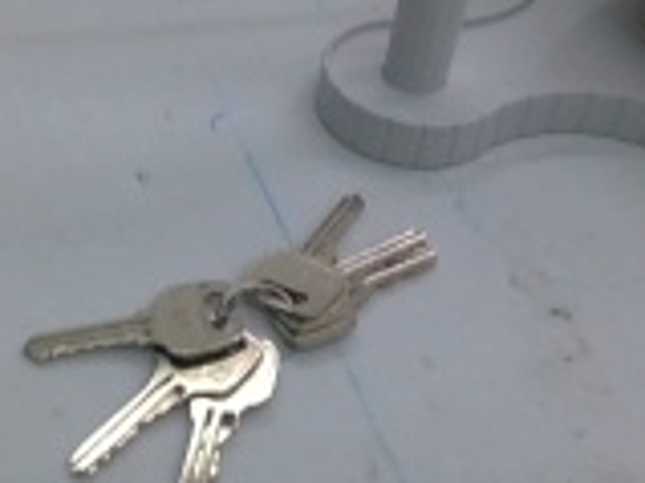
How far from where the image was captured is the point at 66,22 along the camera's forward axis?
29.7 cm

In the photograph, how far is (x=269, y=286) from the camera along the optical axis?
0.725ft

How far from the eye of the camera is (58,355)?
20.3 cm

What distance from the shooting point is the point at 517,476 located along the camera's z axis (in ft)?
0.648

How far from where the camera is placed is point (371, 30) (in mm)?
290

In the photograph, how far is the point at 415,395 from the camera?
0.209 meters

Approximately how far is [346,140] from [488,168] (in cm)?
4.3

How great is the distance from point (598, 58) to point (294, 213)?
12.0cm

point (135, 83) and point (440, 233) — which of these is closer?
point (440, 233)

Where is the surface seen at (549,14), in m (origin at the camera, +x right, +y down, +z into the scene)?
(0.078, -0.078, 0.308)

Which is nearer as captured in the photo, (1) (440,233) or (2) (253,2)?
(1) (440,233)

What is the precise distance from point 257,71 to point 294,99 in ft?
0.060

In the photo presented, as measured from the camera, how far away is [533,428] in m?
0.207

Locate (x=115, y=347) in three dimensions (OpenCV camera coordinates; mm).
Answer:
(-50, 25, 207)

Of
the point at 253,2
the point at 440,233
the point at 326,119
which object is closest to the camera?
the point at 440,233

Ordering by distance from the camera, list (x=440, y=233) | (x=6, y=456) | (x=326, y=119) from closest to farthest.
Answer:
1. (x=6, y=456)
2. (x=440, y=233)
3. (x=326, y=119)

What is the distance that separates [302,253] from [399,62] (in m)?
0.072

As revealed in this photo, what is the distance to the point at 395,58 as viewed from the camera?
26.6cm

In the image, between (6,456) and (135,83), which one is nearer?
(6,456)

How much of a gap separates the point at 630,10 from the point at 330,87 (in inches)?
4.82

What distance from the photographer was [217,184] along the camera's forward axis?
249 mm

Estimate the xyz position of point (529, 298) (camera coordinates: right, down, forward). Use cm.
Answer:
(5.4, 1.5, 23.5)

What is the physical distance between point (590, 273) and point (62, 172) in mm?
148
